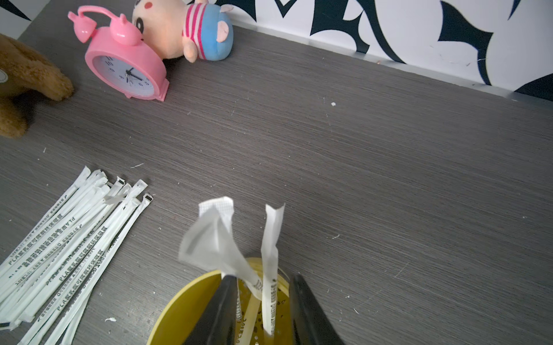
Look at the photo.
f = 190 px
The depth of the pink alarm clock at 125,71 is 31.1 centimetres.
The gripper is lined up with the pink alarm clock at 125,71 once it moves 22.8 centimetres left and 8.7 centimetres up.
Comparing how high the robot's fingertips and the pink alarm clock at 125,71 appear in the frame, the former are lower.
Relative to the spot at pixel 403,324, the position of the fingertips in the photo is higher.
